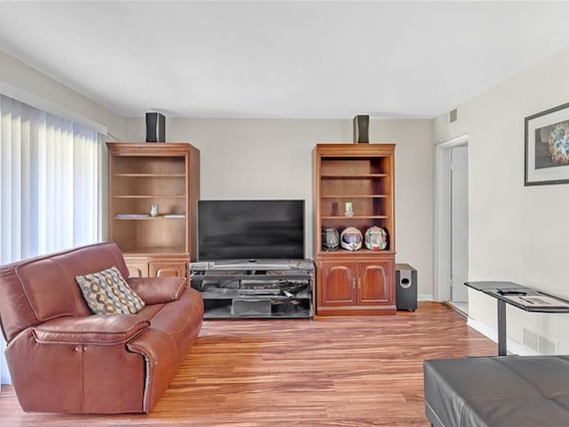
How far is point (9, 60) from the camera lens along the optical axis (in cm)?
264

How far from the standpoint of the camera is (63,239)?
337cm

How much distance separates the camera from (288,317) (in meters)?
4.15

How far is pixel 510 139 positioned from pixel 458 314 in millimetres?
2166

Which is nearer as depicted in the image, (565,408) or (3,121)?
(565,408)

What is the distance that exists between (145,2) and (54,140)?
192 centimetres

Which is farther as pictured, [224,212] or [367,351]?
[224,212]

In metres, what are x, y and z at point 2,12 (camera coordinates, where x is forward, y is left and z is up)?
(2.06, 1.64, 1.17)

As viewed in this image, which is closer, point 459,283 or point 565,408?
point 565,408

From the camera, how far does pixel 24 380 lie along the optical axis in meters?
2.15

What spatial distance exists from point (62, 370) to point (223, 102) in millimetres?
2929

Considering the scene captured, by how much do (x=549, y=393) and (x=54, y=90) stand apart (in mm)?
4081

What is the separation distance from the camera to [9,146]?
2649 millimetres

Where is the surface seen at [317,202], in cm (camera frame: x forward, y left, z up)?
(433, -39, 13)

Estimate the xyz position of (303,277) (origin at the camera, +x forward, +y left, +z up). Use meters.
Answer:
(4.16, -0.21, -0.73)

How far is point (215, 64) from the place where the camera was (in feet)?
9.49

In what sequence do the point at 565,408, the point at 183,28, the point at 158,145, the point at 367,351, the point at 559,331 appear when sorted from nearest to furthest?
1. the point at 565,408
2. the point at 183,28
3. the point at 559,331
4. the point at 367,351
5. the point at 158,145

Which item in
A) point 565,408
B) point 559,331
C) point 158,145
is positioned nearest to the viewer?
point 565,408

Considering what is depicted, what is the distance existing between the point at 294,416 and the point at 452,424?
0.96 m

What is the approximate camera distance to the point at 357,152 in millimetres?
4325

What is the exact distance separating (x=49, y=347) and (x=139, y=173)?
2.80 m

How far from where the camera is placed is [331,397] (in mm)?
2481

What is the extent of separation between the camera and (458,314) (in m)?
4.38
